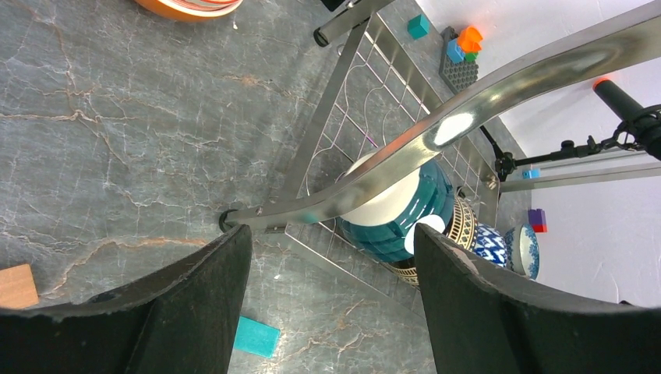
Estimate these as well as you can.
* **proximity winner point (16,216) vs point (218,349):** Point (218,349)
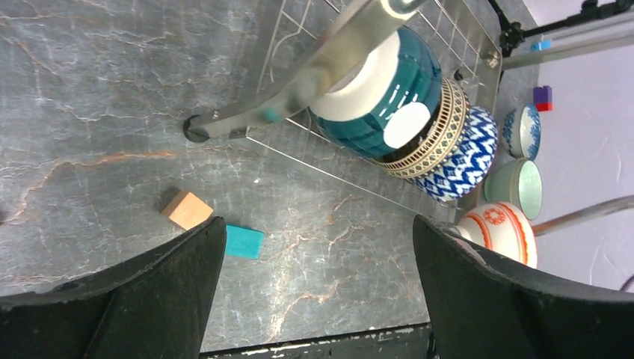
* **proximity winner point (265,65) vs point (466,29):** Point (265,65)
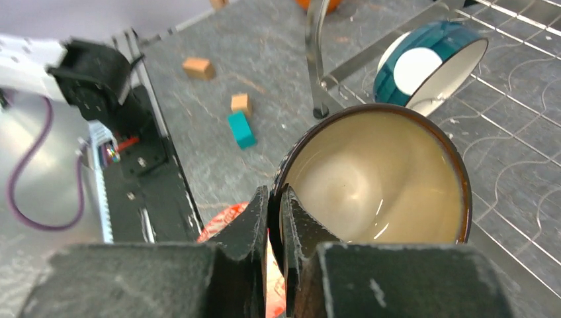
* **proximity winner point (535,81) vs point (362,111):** Point (362,111)
